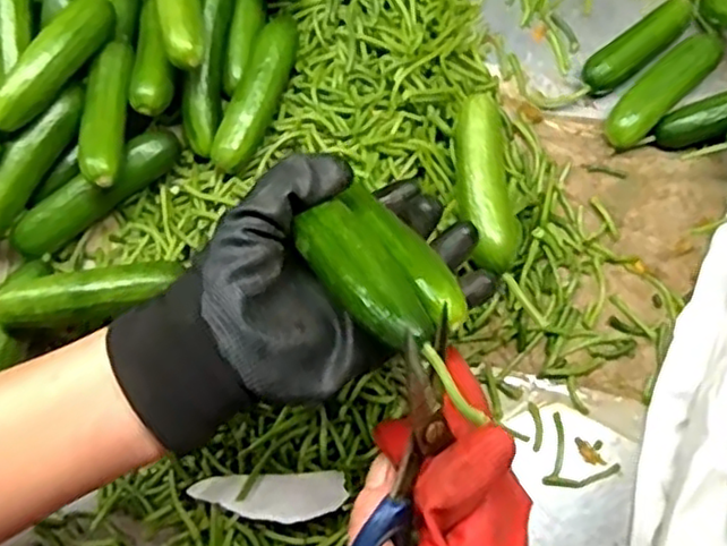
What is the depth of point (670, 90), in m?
0.497
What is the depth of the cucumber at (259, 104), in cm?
48.7
